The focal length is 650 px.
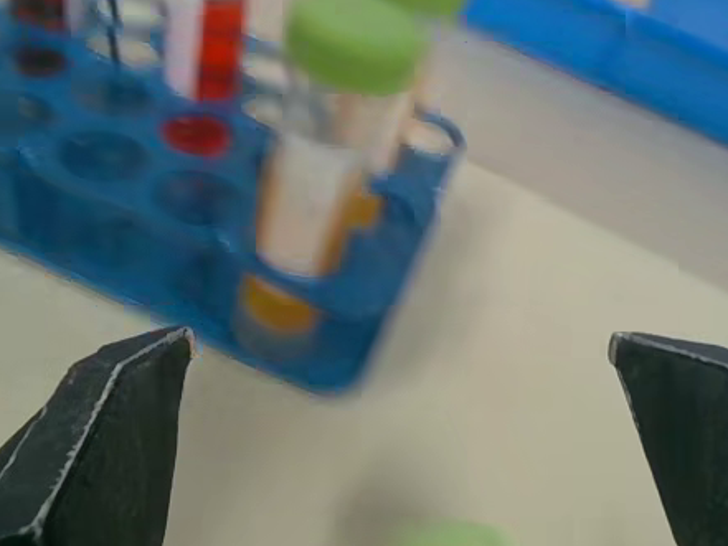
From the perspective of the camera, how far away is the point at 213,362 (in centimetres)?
22.2

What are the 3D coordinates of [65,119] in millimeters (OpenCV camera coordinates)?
(-100, -51, 216)

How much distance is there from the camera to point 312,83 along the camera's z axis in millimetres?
157

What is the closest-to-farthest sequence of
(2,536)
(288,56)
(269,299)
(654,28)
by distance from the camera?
1. (2,536)
2. (288,56)
3. (269,299)
4. (654,28)

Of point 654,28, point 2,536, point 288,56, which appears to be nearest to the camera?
point 2,536

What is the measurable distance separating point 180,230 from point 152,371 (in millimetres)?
121

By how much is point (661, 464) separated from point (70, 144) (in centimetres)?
19.5

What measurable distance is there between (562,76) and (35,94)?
1.217ft

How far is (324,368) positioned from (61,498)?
0.543ft

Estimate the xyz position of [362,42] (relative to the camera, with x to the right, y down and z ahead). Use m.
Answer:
(0.000, -0.053, 0.149)

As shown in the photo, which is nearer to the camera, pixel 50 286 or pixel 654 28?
pixel 50 286

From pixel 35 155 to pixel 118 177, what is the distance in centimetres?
2.5

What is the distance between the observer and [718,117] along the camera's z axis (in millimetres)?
449

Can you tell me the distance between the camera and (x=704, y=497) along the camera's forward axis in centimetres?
7.9

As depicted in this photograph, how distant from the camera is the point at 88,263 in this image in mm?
222

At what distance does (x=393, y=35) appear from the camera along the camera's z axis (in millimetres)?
153

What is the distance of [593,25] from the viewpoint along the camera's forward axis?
0.445 meters

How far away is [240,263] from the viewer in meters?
0.199

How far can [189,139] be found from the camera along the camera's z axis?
0.748 feet

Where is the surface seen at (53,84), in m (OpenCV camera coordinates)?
(-0.109, -0.066, 0.227)

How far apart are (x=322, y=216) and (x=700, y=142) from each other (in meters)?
0.386

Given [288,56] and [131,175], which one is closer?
[288,56]
